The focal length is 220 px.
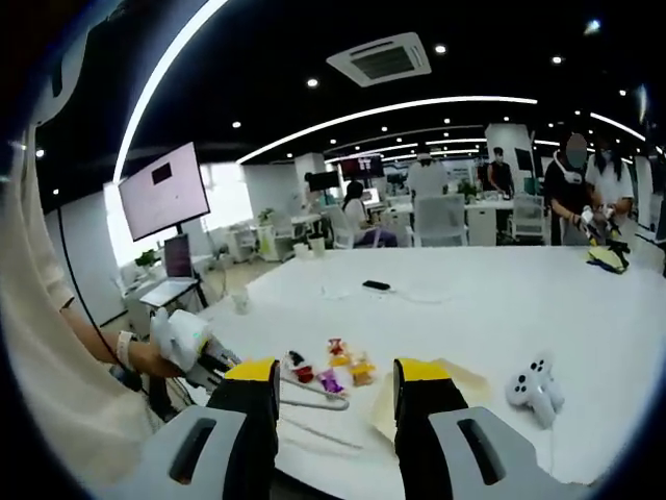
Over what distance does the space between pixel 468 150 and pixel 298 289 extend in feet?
20.368

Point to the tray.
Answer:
(460, 376)

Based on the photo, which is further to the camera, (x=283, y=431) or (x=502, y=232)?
(x=502, y=232)

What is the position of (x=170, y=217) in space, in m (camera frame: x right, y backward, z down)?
(-0.804, -0.821, -0.199)

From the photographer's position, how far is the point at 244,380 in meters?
0.080

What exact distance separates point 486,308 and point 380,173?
2.833m

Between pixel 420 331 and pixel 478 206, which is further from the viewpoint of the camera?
pixel 478 206

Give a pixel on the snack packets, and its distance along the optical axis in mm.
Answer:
[332, 384], 386 mm

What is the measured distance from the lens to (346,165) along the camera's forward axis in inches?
115.42

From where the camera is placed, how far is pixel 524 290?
1.765ft

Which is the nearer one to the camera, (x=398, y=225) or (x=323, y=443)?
(x=323, y=443)

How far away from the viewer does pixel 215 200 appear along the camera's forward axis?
465.8cm

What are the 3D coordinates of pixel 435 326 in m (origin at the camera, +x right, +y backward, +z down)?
(0.259, -0.523, 0.180)

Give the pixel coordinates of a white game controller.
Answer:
(534, 388)

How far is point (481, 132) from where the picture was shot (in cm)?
435.4

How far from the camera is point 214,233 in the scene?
181.80 inches

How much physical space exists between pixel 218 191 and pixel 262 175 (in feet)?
4.785

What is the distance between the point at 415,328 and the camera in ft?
1.752

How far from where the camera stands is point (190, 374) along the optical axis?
8.52 inches

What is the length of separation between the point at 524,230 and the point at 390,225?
6.134 feet
